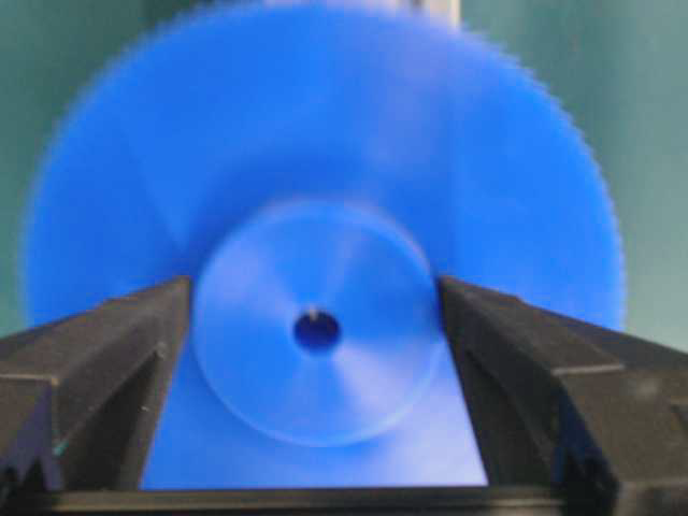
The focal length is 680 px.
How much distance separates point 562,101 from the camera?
246 mm

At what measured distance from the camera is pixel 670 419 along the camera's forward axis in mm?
89

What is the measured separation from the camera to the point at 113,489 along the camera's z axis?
12.1cm

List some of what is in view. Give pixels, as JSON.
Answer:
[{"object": "raised hub", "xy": [314, 324]}]

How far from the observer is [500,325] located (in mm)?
118

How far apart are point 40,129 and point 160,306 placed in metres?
0.148

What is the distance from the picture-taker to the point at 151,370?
0.140 m

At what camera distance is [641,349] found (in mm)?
104

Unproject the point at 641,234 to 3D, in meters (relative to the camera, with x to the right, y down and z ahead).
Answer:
(0.118, -0.007, 0.259)

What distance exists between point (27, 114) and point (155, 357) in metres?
0.155

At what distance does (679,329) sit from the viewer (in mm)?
271

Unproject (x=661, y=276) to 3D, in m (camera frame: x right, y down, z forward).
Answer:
(0.128, 0.009, 0.264)

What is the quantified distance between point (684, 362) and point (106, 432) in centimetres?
10.1

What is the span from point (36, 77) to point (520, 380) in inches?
8.53

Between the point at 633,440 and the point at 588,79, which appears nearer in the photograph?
the point at 633,440

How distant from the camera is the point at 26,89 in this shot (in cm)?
25.2

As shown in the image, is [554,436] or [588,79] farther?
[588,79]
